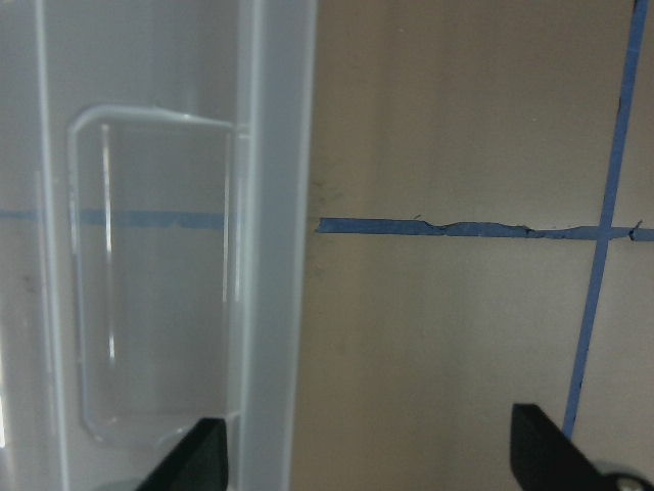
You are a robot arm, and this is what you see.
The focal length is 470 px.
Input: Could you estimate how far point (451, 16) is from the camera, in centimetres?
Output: 29.2 cm
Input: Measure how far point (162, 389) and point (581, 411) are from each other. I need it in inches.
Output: 12.6 in
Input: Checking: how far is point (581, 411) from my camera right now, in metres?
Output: 0.374 m
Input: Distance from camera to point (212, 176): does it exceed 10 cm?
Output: yes
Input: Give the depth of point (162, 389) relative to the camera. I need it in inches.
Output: 12.4 in
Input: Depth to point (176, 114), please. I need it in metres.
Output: 0.279 m
